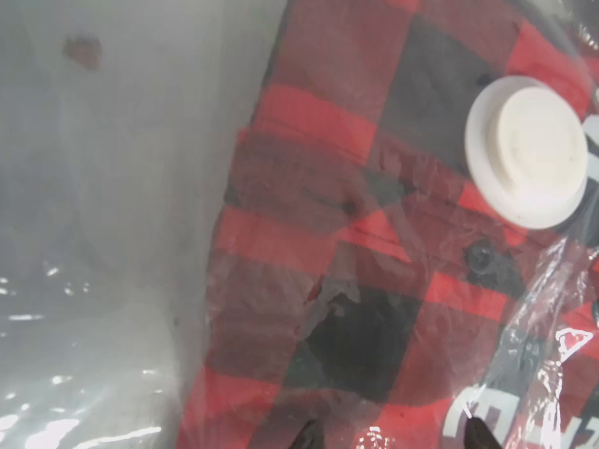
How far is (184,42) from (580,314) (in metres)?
0.187

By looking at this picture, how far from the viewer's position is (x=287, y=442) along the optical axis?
102mm

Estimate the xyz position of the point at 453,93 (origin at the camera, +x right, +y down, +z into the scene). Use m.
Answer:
(0.043, -0.035, 0.085)

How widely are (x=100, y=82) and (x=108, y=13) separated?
23 mm

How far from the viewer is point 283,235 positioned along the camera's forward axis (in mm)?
98

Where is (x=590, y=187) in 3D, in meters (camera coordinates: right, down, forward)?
(0.097, -0.012, 0.094)

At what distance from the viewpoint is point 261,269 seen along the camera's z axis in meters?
0.100

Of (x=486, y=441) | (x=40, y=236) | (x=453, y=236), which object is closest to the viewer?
(x=486, y=441)

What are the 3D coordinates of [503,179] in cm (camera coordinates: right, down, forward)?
(5.9, -1.2, 8.6)

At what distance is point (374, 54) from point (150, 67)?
3.58 inches

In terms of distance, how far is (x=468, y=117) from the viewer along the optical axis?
0.287 ft

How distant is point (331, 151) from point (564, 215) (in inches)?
2.90

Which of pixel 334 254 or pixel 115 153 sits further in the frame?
pixel 115 153

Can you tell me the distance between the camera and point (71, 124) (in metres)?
0.125

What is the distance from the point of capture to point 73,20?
0.402 ft

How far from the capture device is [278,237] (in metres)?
0.098

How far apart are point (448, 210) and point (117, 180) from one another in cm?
11.8

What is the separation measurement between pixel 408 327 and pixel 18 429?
13.7 centimetres

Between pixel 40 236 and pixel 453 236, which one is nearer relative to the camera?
pixel 453 236

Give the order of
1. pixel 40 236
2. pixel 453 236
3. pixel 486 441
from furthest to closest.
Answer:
pixel 40 236, pixel 453 236, pixel 486 441

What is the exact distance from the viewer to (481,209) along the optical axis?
0.090 meters

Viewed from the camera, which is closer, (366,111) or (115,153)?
(366,111)

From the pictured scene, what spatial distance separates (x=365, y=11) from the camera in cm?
8.1
